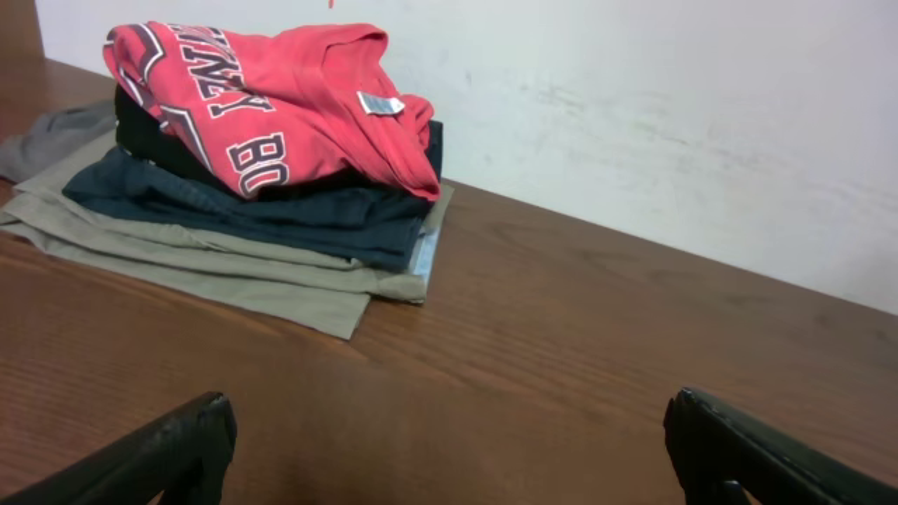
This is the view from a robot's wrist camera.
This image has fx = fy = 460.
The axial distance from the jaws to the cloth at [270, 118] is 11 inches.
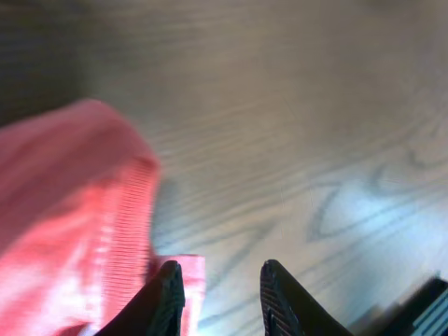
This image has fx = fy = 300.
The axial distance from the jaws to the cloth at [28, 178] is 1 inch.
